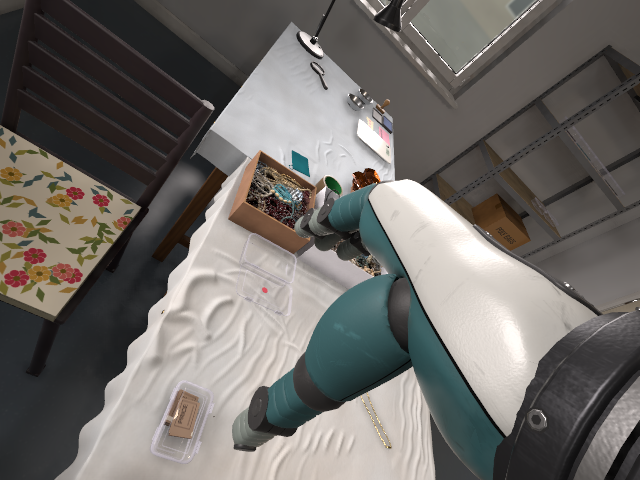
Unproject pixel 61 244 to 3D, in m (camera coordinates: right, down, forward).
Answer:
(-0.626, 0.011, 0.836)

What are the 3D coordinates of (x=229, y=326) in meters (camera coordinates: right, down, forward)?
(-0.179, 0.171, 0.683)

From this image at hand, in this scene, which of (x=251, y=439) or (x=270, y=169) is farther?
(x=270, y=169)

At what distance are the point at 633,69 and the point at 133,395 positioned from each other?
2.668 metres

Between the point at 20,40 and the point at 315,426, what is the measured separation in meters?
1.060

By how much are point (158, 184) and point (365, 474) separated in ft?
2.945

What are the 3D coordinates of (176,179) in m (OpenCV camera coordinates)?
(-0.732, -0.308, 1.759)

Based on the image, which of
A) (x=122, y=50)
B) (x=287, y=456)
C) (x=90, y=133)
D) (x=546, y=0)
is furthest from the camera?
(x=546, y=0)

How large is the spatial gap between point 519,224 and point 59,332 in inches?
118.90

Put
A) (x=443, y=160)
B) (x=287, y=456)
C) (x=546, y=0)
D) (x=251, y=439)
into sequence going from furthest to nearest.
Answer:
(x=443, y=160), (x=546, y=0), (x=287, y=456), (x=251, y=439)

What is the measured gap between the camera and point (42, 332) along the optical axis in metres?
0.849

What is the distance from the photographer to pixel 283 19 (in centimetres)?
224.9

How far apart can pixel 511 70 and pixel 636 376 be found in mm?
2783

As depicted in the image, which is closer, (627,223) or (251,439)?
(251,439)

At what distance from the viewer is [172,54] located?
2252mm

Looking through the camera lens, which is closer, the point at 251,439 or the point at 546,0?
the point at 251,439

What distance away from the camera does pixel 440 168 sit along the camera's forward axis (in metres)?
2.846

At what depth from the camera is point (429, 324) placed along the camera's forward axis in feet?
0.269

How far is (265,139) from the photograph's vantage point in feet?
3.574

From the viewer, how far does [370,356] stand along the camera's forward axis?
99 mm

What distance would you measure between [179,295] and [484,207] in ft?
9.177

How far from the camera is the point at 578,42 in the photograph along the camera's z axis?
212.5 cm

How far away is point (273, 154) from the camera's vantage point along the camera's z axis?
3.529 feet
